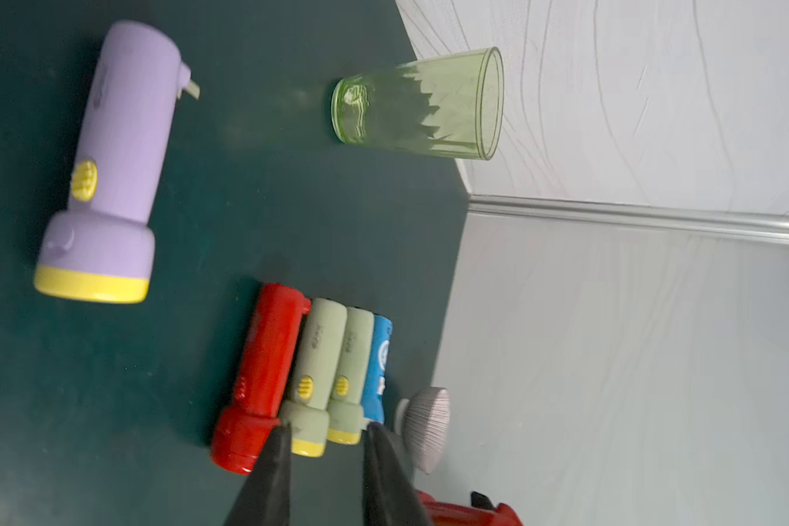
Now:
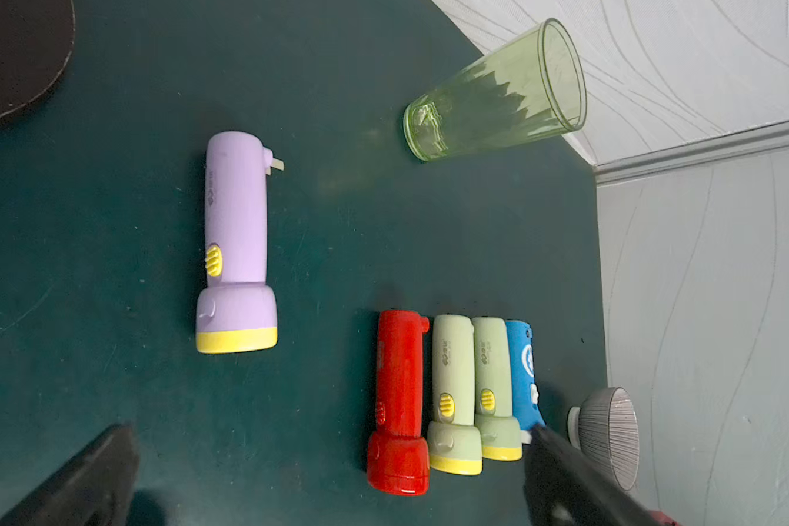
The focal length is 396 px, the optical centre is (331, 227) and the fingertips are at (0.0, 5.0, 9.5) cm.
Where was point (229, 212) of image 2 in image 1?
[119, 125]
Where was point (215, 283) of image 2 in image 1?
[79, 208]
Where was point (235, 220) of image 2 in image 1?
[124, 138]
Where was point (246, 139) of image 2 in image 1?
[163, 43]
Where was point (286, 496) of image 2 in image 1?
[112, 468]
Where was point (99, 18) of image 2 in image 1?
out of view
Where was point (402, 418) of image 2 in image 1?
[261, 395]
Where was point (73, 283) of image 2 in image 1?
out of view
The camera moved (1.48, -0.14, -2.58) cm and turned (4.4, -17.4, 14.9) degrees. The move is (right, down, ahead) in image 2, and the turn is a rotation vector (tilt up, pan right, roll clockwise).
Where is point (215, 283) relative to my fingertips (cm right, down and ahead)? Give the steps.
Same point in image 1: (79, 208)
Lens distortion: small
Corrected for the turn = (79, 208) rotated by (-4.4, 17.4, -14.9) degrees = (229, 282)
Parallax in x = 229 − 215 = 14 px
Pixels from centre = 229 − 331 = -102 px
Depth = (focal length × move right − pixels from centre × move ahead) / parallax = (396 × 1.48 − (-102) × (-2.58)) / 14 = (586.08 − 263.16) / 14 = 322.92 / 14 = 23.1 cm
Right of the camera ≈ -6.8 cm
Down from the camera ≈ 3.0 cm
From the fingertips = (right, down, depth) − fingertips = (-6.8, 3.0, 23.1) − (0.0, 5.0, 9.5) = (-6.8, -2.0, 13.6) cm
Between the fingers? no
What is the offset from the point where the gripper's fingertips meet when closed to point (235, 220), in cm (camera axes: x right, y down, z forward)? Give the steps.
Same point in image 1: (124, 138)
Lens distortion: small, but non-square pixels can throw off triangulation
Depth ≈ 22.8 cm
Right of the camera = (x − centre x) × depth / focal length = (235 − 331) × 22.8 / 396 = -5.5 cm
Down from the camera = (y − centre y) × depth / focal length = (220 − 227) × 22.8 / 396 = -0.4 cm
From the fingertips = (right, down, depth) − fingertips = (-5.5, -0.4, 22.8) − (0.0, 5.0, 9.5) = (-5.5, -5.4, 13.3) cm
Between the fingers? no
